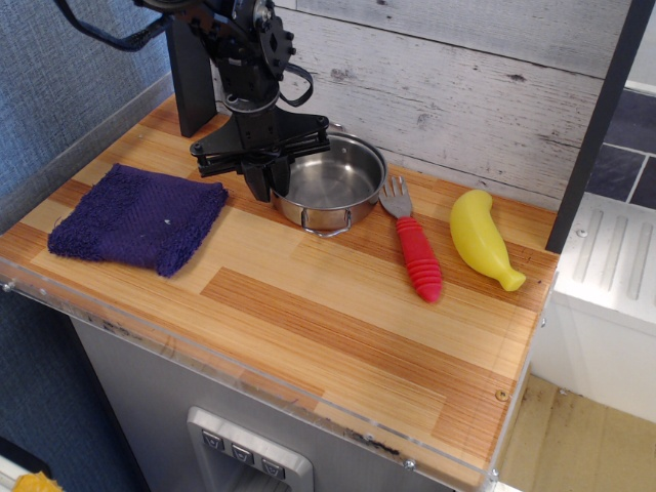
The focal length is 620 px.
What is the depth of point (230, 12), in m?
0.33
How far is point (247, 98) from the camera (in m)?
0.41
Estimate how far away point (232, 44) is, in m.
0.39
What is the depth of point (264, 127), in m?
0.44
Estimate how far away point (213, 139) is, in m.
0.46
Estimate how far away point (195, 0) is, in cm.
28.9
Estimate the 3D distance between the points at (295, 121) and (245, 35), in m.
0.12
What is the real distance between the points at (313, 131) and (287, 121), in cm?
2.2
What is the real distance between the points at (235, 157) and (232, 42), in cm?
9.9
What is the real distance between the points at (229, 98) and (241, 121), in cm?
1.9
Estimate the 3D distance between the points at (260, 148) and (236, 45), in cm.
8.1
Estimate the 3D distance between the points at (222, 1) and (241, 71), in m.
0.07
